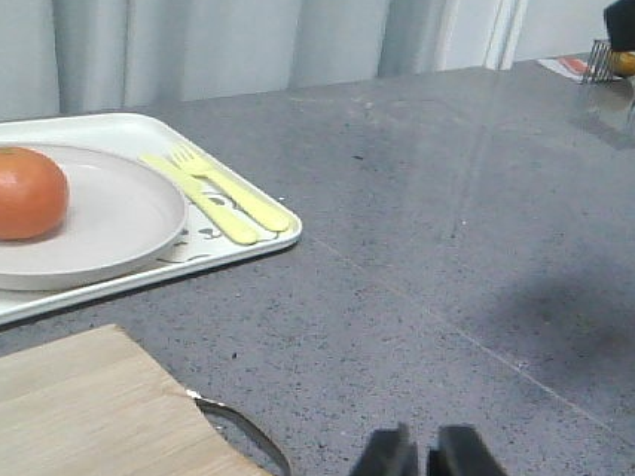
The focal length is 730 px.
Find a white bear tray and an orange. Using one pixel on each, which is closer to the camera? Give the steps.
White bear tray: pixel (228, 252), depth: about 56.3 cm
Orange: pixel (8, 192), depth: about 47.9 cm
Compare the depths: 47.9 < 56.3
Answer: orange
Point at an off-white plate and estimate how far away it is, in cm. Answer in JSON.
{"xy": [118, 219], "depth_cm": 57.1}
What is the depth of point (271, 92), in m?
0.903
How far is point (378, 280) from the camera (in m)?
0.588
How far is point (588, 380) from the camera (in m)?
0.536
